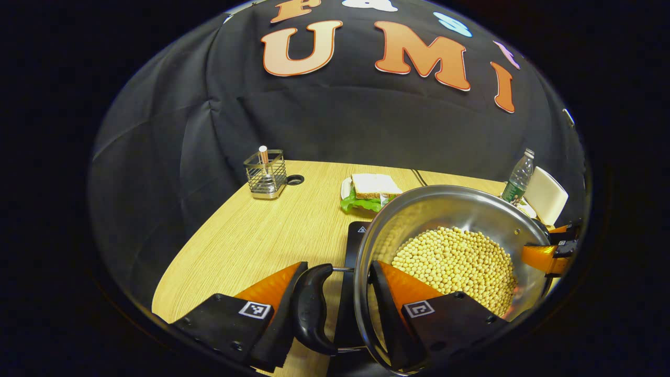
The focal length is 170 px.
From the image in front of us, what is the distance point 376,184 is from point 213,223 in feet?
1.153

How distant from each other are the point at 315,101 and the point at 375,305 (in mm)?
550

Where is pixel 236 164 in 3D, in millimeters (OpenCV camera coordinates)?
(-398, -118, 582)

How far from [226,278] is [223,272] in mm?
14

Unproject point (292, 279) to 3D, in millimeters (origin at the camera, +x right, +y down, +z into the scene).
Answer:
(-30, 72, 98)

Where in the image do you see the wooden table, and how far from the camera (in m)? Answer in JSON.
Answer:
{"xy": [245, 241], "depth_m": 0.237}

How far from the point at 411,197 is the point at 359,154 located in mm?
400

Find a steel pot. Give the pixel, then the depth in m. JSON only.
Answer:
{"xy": [449, 209], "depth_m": 0.180}

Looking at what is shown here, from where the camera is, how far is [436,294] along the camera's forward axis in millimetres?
64

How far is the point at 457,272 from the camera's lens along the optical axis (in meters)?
0.128

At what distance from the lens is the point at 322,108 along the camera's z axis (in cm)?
45.8

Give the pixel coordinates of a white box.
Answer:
(545,196)

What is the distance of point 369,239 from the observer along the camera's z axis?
12.3 cm

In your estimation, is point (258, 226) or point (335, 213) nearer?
point (258, 226)

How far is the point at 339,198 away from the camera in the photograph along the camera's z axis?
37.6cm

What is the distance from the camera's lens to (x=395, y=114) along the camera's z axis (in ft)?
1.408

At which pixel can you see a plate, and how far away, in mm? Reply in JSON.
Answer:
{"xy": [345, 188], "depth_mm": 370}

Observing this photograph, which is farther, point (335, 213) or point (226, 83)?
point (226, 83)

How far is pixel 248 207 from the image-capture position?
1.048 ft

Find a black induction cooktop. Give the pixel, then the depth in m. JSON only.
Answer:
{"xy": [356, 236], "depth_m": 0.201}

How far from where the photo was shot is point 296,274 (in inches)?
4.21

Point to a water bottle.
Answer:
(520, 178)

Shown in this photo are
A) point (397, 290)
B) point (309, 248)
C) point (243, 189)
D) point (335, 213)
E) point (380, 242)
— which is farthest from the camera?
point (243, 189)
